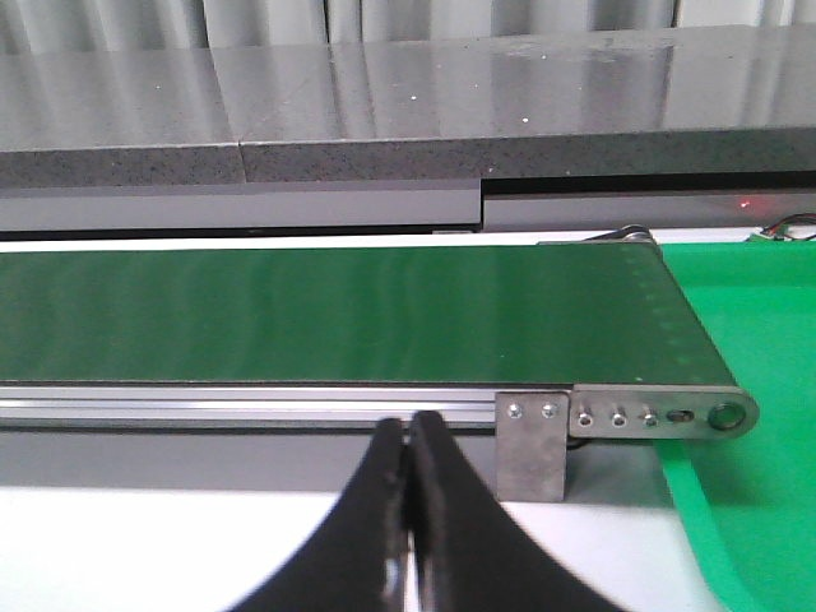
> How far laterally do the gripper fingers have to travel to be aligned with the green tray seen at <752, 511>?
1) left 16.3 centimetres
2) right 16.3 centimetres
2)
> The green belt seen at <333, 313> sideways from the fingers: how far?
1) left 4.5 centimetres
2) right 4.5 centimetres
1)
> The green belt seen at <333, 313>: how far in front of the fingers, along the direction the hand points?
1) 33.9 centimetres
2) 23.1 centimetres
3) 49.6 centimetres
2)
> Along the approach axis only, how far from the fingertips to the green tray seen at <752, 511>?
1) 29.5 centimetres
2) 15.0 centimetres
2)
